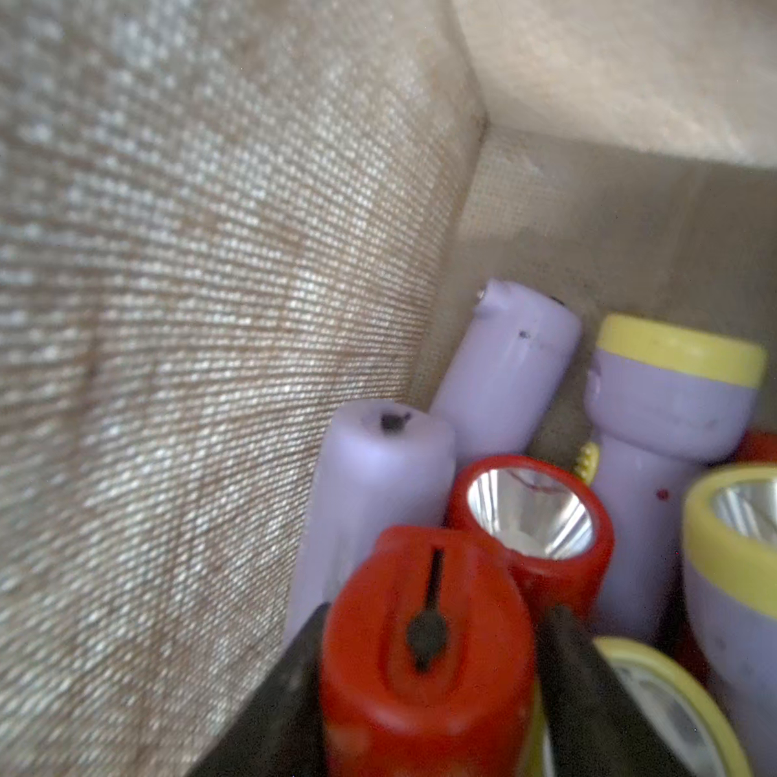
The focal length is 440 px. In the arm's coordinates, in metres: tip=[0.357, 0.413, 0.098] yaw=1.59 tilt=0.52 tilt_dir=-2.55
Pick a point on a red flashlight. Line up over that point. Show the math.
Red flashlight: pixel (424, 673)
Where the gripper would land: (450, 629)
Error right in the image ~ 0.004 m
Error up in the image ~ 0.007 m (as if seen from straight overhead; perspective puts the point's pixel below the landing spot)
Image right, in the arm's axes = (cos(yaw), sin(yaw)) = (cos(1.59), sin(1.59)) = (-0.019, 1.000)
Image up, in the arm's axes = (-sin(yaw), cos(yaw)) = (-1.000, -0.019)
Move = error right * image right + error up * image up = 0.004 * (-0.019, 1.000) + 0.007 * (-1.000, -0.019) = (-0.007, 0.004) m
Target = tip + move = (0.357, 0.413) + (-0.007, 0.004) = (0.350, 0.417) m
Length of the move = sqrt((-0.007)**2 + 0.004**2) = 0.008 m
Lined up already (within 0.02 m)? 0.008 < 0.02, so yes
